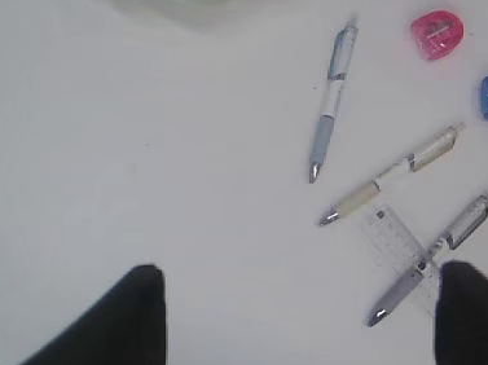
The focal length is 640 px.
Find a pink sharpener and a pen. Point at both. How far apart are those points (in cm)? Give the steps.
Pink sharpener: pixel (439, 30), depth ≈ 53.1 cm
Pen: pixel (344, 43), depth ≈ 52.4 cm
Difference across the image ≈ 8.0 cm
Depth difference = 53.1 − 52.4 = 0.7 cm
Straight-line distance = √(difference across the image² + depth difference²) = √(8.0² + 0.7²) = 8.0 cm
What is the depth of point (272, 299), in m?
0.469
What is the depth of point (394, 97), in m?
0.526
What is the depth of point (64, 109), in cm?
48.8
